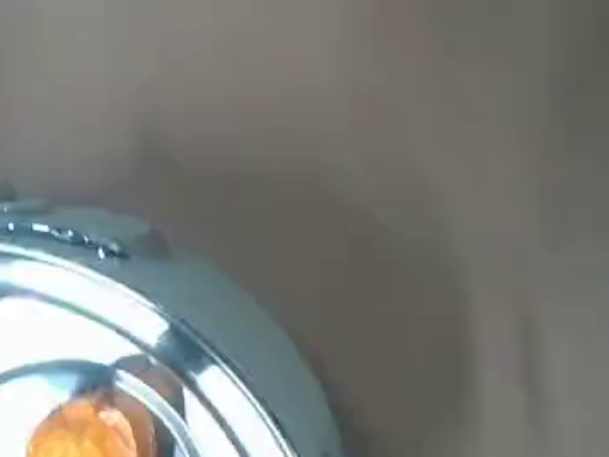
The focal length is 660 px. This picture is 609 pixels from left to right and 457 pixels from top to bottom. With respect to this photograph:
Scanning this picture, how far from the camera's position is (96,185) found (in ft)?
1.078

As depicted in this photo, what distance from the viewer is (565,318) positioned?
1.066ft

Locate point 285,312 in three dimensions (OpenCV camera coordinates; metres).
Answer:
(-0.010, 0.042, 0.326)

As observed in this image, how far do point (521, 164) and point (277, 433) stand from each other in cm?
19.5

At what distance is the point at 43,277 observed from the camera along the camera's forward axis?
7.81 inches

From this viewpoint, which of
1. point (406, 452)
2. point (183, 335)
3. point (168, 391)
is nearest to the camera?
point (183, 335)

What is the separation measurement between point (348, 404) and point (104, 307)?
0.164 m

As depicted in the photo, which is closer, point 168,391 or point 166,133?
point 168,391

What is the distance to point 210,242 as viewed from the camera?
0.327 meters

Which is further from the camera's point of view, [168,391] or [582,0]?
[582,0]

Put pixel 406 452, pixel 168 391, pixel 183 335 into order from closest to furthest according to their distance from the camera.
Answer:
pixel 183 335 → pixel 168 391 → pixel 406 452

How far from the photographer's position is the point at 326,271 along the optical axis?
326 millimetres

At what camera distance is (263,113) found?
329mm

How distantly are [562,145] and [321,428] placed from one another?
180mm

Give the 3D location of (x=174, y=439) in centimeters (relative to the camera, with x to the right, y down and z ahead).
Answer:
(-5.6, 9.1, 27.4)

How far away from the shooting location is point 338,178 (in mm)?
328

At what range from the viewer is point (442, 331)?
325mm

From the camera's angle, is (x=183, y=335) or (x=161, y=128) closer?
(x=183, y=335)

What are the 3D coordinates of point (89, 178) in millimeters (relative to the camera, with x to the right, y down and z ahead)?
(-109, -26, 329)

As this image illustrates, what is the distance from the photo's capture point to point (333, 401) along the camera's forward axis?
12.77 inches

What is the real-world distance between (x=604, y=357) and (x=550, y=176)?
0.088m

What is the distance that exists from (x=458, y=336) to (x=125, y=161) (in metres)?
0.184

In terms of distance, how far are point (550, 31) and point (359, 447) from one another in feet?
0.705
